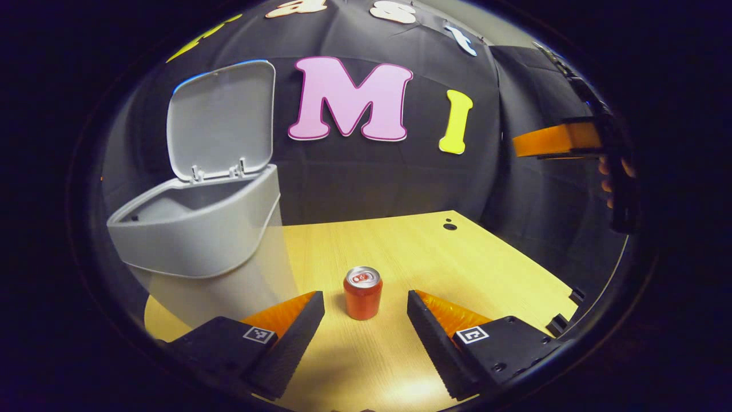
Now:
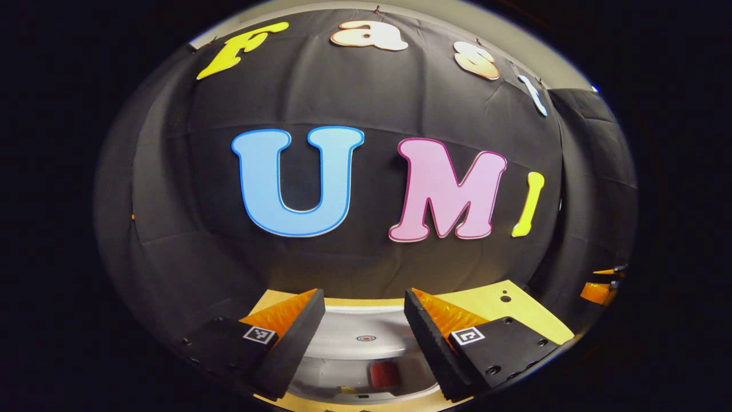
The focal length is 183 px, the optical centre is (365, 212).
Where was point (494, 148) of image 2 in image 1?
[397, 63]
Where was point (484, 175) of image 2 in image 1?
[385, 81]
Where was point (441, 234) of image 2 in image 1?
[345, 133]
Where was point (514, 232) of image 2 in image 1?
[443, 146]
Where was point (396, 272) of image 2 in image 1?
[306, 179]
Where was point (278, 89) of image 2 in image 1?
[217, 48]
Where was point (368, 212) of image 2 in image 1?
hidden
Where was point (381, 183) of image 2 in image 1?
[280, 93]
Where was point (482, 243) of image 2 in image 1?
[400, 151]
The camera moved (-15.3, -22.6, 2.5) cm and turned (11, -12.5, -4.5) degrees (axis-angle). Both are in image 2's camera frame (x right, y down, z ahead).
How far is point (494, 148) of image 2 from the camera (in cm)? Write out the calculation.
Same point in image 1: (397, 63)
Lens distortion: too large to triangulate
Estimated depth: about 41.1 cm
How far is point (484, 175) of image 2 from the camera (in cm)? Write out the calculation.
Same point in image 1: (385, 81)
Lens distortion: too large to triangulate
Estimated depth: about 44.0 cm
